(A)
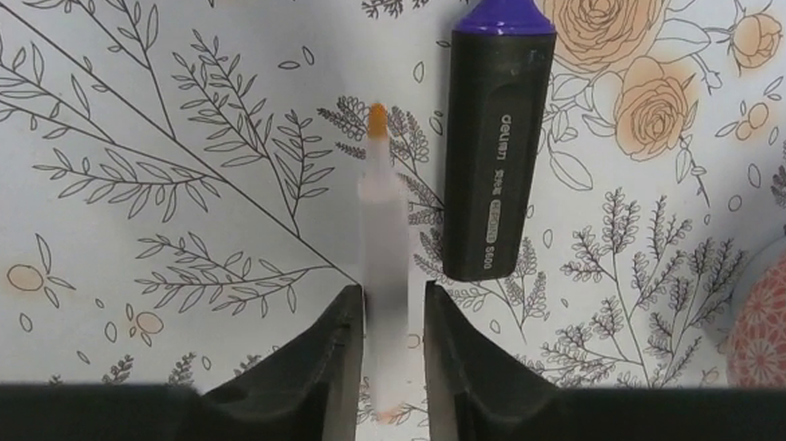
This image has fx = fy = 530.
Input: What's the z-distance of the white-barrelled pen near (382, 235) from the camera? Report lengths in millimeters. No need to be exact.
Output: The camera's distance to the white-barrelled pen near (382, 235) comes out to 147 millimetres.
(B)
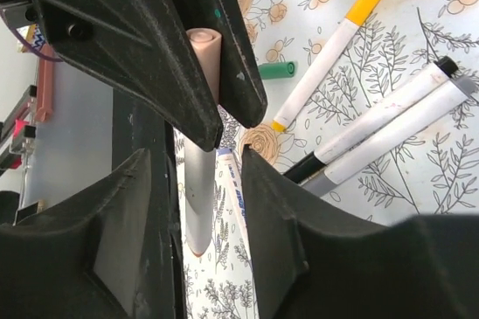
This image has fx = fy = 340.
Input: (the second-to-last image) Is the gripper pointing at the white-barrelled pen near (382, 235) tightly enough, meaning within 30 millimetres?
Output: Yes
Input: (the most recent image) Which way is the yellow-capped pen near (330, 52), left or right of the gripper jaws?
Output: The side of the gripper that the yellow-capped pen near (330, 52) is on is the right.
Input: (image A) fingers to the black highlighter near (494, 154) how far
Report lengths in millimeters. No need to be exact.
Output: Distance from the claw tips to the black highlighter near (494, 154) is estimated at 48 millimetres.
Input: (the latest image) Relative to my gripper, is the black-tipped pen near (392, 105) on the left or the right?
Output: To bring the tool in line with the black-tipped pen near (392, 105), nudge it right.
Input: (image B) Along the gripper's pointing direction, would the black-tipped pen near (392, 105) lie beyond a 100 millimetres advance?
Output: No
